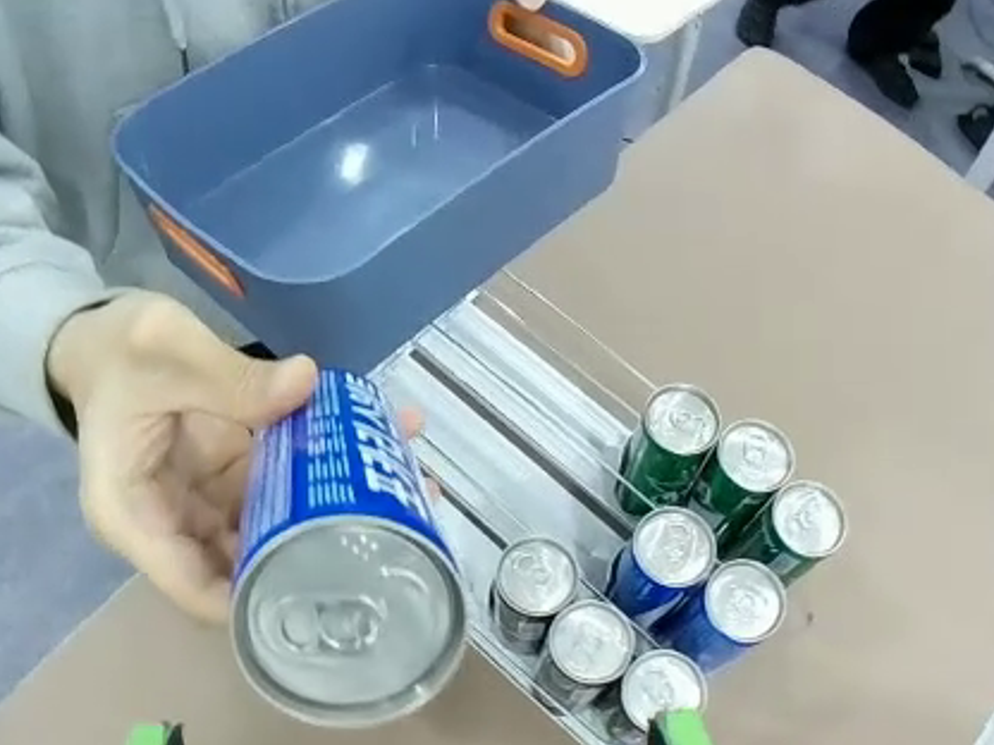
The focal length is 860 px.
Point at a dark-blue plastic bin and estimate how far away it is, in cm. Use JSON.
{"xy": [364, 161], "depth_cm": 53.4}
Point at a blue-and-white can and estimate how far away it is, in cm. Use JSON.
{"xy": [667, 559], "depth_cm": 50.0}
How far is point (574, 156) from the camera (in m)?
0.443
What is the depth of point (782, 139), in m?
0.825
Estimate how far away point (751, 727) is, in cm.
59.0
